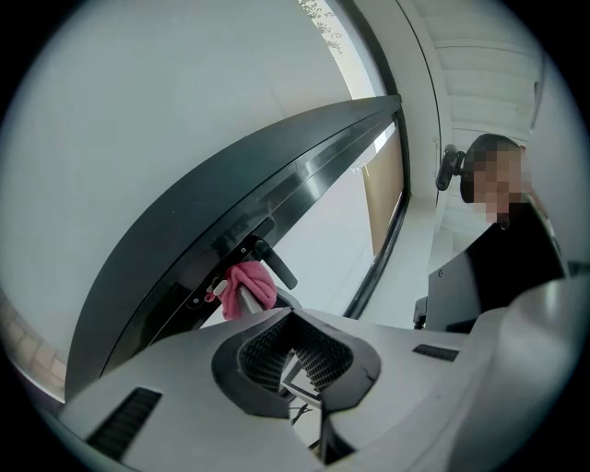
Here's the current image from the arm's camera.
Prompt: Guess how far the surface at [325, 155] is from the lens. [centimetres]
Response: The depth is 27.1 cm.

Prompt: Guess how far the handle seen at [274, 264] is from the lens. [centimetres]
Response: The depth is 22.1 cm.

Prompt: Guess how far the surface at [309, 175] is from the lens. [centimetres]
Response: The depth is 25.6 cm.

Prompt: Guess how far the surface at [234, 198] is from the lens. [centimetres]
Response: The depth is 17.0 cm.

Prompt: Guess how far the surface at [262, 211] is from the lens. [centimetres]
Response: The depth is 20.6 cm.

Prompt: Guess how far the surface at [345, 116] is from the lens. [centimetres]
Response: The depth is 30.3 cm.

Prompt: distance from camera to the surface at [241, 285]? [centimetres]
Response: Its depth is about 19.0 cm.

